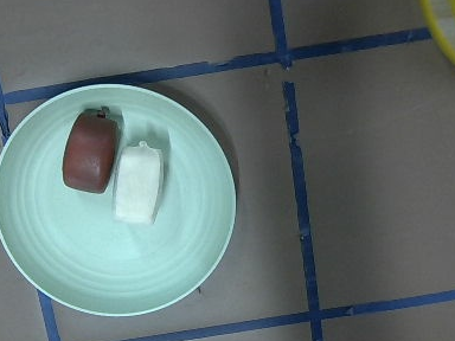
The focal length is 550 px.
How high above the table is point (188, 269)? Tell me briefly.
It's 1.5 centimeters up.

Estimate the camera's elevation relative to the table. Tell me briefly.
It's 46.4 centimeters up.

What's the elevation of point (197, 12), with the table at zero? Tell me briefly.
It's 0.0 centimeters up.

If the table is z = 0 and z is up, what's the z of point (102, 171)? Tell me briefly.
It's 4.3 centimeters up.

